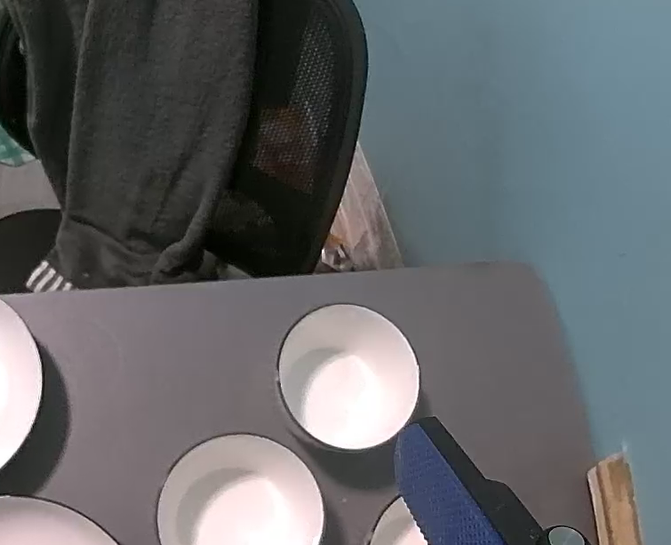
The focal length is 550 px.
In terms of depth, which comes first from the camera: the surface at (63,500) or the surface at (250,348)?
1: the surface at (250,348) 2: the surface at (63,500)
Answer:
2
In terms of depth, which comes first from the camera: the surface at (472,201) or the surface at (219,367)?
1: the surface at (219,367) 2: the surface at (472,201)
Answer:
1
In terms of depth, which comes first from the camera: the surface at (97,24) or the surface at (15,446)?
1: the surface at (15,446) 2: the surface at (97,24)
Answer:
1
Quick one: depth of the surface at (299,92)?
1: 185 centimeters 2: 94 centimeters 3: 47 centimeters
Answer:
3
need distance the surface at (15,446) to the surface at (299,92)
1: 20 centimeters 2: 37 centimeters
Answer:
2
